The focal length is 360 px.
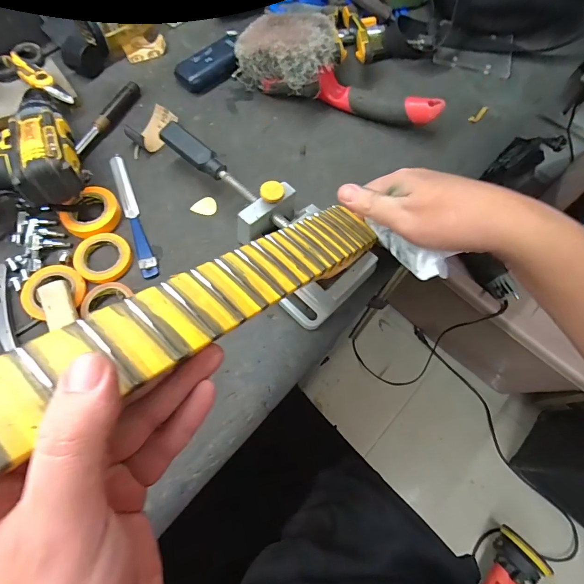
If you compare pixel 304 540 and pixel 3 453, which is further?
pixel 304 540

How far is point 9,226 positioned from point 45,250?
0.213ft

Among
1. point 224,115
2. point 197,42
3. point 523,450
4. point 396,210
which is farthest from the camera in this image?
point 523,450

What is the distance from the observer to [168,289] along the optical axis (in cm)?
21.2

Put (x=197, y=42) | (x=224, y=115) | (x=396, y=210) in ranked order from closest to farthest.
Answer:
(x=396, y=210) → (x=224, y=115) → (x=197, y=42)

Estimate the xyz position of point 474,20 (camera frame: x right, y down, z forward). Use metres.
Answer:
(0.277, -0.411, 0.545)

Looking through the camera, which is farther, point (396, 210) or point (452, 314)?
point (452, 314)

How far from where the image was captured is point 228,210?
1.386 feet

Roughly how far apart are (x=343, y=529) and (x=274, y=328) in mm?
253

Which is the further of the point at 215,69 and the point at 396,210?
the point at 215,69

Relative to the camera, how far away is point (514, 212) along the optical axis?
273 millimetres

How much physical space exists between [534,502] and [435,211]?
106.6 cm

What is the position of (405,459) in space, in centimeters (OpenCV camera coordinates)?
(33.0, 48.6, 104.1)

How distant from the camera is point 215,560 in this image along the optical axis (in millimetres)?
535

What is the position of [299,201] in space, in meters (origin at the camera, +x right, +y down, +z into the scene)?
(0.008, -0.104, 0.414)

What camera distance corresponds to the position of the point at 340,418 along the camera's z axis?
3.532 feet

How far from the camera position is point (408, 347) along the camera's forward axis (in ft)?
3.74

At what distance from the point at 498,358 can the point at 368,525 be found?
0.86 m

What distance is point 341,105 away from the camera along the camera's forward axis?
1.589ft

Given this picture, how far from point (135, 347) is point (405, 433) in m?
1.06

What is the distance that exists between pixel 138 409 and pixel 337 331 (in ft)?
0.74

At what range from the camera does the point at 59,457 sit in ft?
0.41

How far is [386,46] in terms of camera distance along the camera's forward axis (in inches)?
21.08
